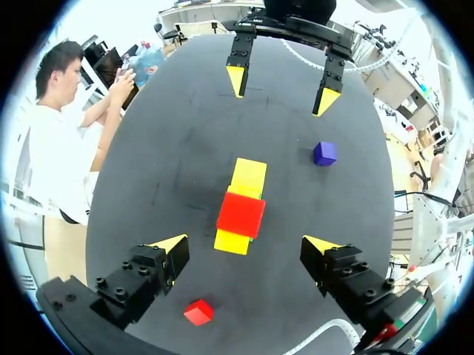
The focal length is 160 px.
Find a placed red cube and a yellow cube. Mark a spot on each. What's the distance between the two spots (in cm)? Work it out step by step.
Placed red cube: at (241, 214), depth ≈ 11.4 cm
Yellow cube: at (227, 242), depth ≈ 13.4 cm
Gap in the image plane ≈ 3.3 cm
Depth gap = 13.4 − 11.4 = 2.0 cm
Distance = √(gap in the image plane² + depth gap²) = √(3.3² + 2.0²) = 3.9 cm
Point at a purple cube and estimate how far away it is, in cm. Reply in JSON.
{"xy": [324, 151], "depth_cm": 22.7}
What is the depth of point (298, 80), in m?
0.319
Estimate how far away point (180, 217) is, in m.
0.225
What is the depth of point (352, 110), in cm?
30.0
